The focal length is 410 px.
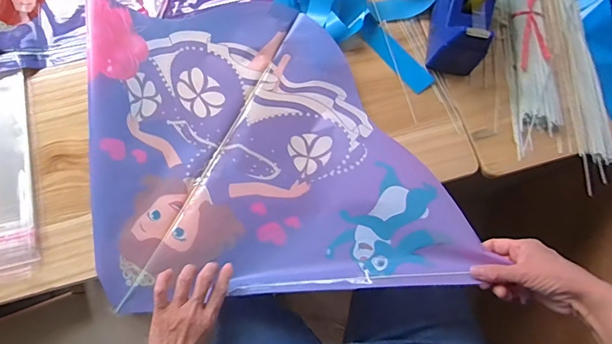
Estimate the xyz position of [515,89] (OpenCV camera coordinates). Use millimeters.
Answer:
(325, -130, 695)

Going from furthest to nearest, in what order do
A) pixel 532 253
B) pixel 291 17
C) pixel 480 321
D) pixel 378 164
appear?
pixel 480 321 > pixel 291 17 > pixel 378 164 > pixel 532 253

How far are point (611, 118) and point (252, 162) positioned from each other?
0.593 metres

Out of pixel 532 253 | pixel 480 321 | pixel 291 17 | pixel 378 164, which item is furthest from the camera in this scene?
pixel 480 321

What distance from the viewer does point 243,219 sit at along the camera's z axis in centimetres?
58.4

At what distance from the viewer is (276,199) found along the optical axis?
59.7 centimetres

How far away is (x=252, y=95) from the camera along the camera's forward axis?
2.095 feet

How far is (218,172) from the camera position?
594 millimetres

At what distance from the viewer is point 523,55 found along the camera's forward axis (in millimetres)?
710

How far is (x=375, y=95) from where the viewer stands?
0.684 metres

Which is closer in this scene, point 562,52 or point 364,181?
point 364,181

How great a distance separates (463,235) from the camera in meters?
0.563

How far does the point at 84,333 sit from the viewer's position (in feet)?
3.169

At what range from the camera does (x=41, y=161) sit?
56.5cm

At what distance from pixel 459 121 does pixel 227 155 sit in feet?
1.202

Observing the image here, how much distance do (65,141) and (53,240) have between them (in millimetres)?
148

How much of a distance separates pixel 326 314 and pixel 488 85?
669 millimetres

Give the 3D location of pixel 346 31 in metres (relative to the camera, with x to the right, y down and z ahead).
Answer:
(0.060, -0.220, 0.661)

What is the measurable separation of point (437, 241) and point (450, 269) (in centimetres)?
3.8

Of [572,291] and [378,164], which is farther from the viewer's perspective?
[378,164]

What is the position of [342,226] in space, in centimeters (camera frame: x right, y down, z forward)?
(4.9, 7.7, 59.3)

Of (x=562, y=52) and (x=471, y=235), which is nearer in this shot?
(x=471, y=235)

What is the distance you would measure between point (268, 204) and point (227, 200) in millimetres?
60
